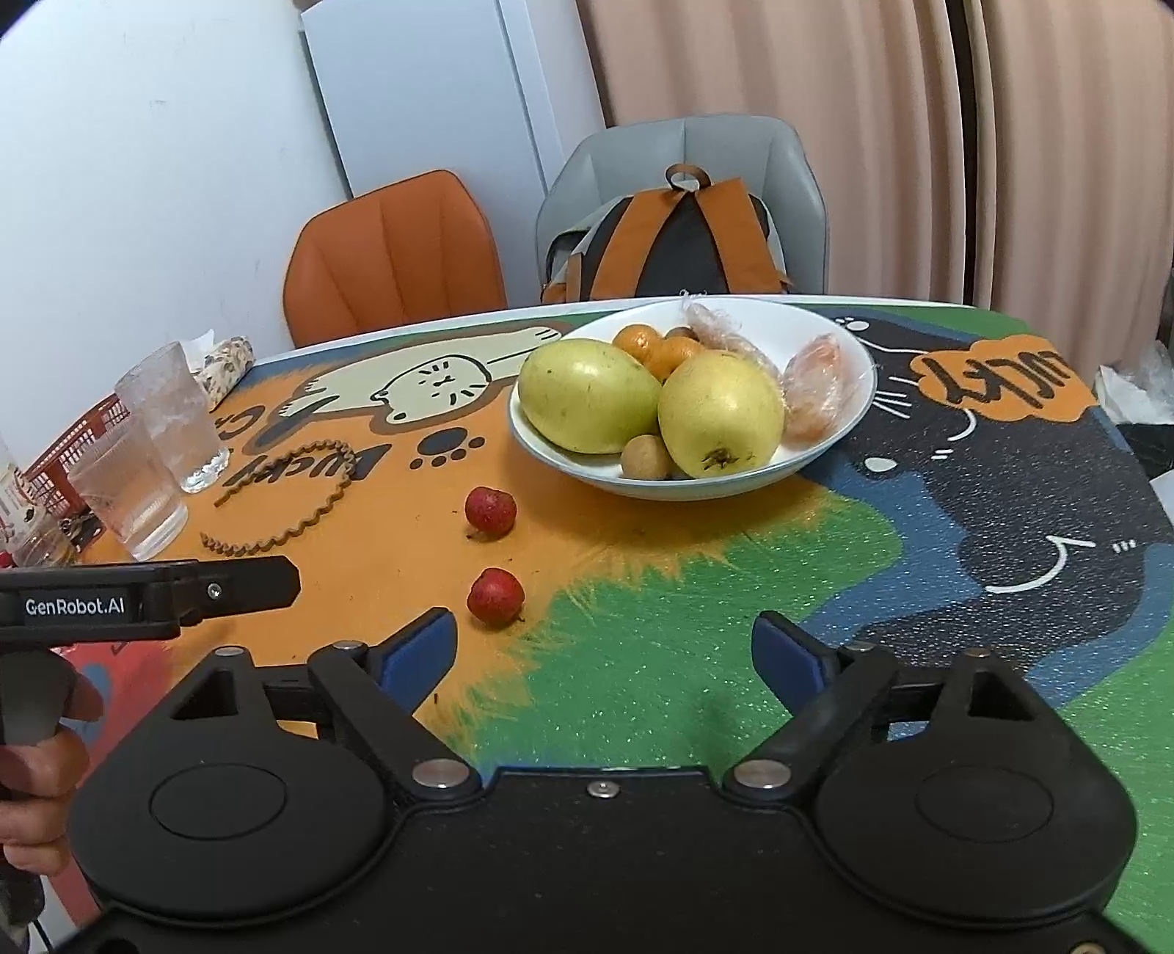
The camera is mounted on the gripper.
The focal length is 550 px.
### camera-relative depth of the small red fruit at column 495, row 601 versus the white bowl at column 780, row 329: closer or farther?
(1) farther (2) closer
2

### Right or left: which way would the white bowl at column 780, row 329 need to move to be horizontally centred in the frame?
(1) left (2) right
1

### Choose right or left: where is the white bowl at column 780, row 329 relative to the small red fruit at column 495, row 601 in the photo?
(1) left (2) right
2

### In the photo, compared with the small red fruit at column 495, row 601, is the white bowl at column 780, row 329 down or up?
(1) up (2) down
1

